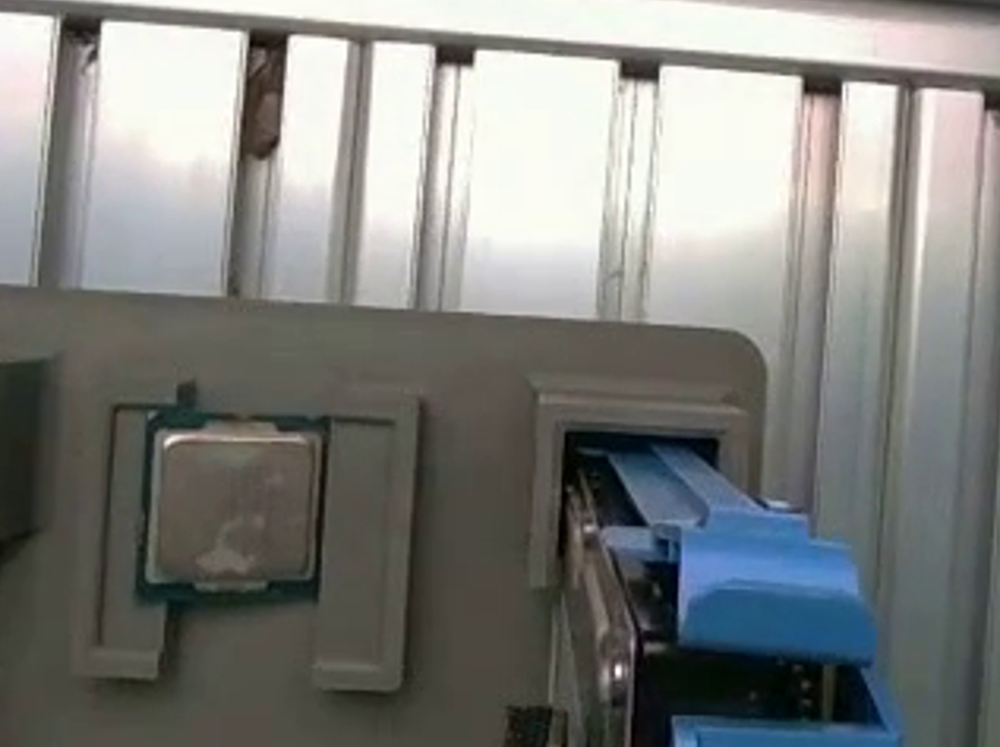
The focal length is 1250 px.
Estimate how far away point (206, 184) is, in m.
0.265
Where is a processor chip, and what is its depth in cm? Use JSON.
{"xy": [235, 483], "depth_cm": 24.7}
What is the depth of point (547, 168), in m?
0.269
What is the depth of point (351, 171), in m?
0.268
